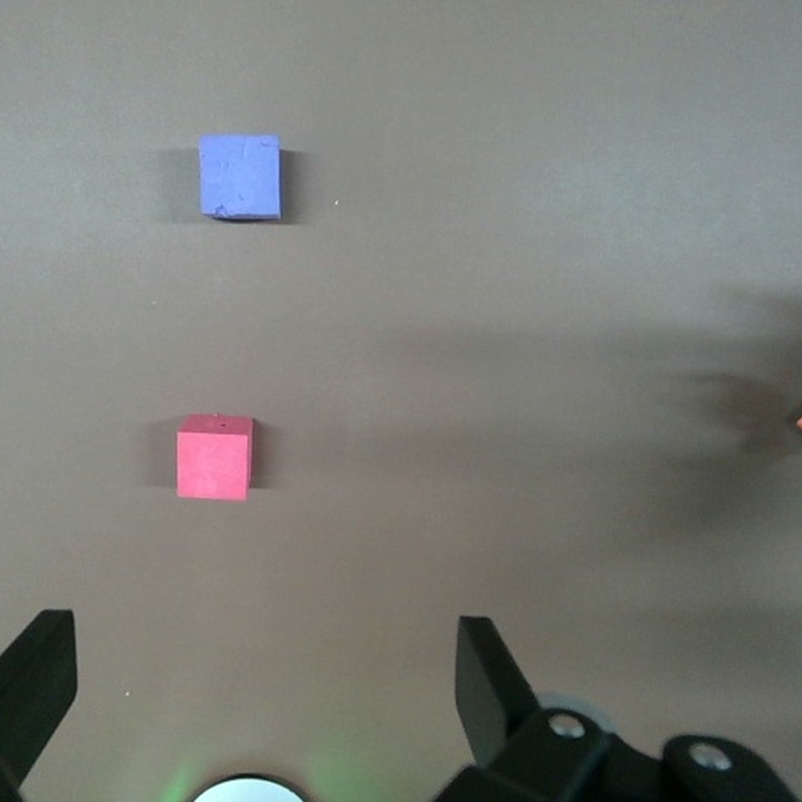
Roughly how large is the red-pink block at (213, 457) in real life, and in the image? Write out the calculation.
Actual span ≈ 7.5 cm
Endpoints: (211, 498), (216, 415)
Span in pixels = √((216 - 211)² + (498 - 415)²) = 83 px
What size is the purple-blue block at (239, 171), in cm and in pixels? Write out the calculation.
Actual span ≈ 6.2 cm
Endpoints: (239, 136), (239, 219)
Span in pixels = 219 - 136 = 83 px
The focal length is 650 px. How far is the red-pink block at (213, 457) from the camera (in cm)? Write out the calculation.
Depth = focal length · actual span / span in pixels = 650 · 7.5 / 83 = 58.7 cm
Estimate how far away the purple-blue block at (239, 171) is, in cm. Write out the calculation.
Depth = focal length · actual span / span in pixels = 650 · 6.2 / 83 = 48.6 cm
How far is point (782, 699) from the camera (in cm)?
69.0
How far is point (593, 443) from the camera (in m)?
0.619
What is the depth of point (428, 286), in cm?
58.1
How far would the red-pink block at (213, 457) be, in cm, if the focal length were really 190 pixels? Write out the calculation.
Depth = focal length · actual span / span in pixels = 190 · 7.5 / 83 = 17.2 cm
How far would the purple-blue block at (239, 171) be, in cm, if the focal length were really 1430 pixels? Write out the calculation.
Depth = focal length · actual span / span in pixels = 1430 · 6.2 / 83 = 106.8 cm
